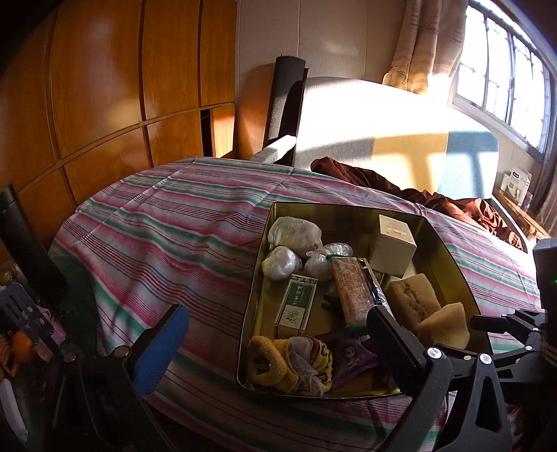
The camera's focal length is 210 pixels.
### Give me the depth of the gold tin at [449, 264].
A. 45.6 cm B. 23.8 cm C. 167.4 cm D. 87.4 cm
B. 23.8 cm

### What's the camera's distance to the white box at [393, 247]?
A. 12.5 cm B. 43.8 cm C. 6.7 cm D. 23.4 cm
D. 23.4 cm

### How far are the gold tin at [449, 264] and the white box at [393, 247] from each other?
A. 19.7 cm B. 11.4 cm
B. 11.4 cm

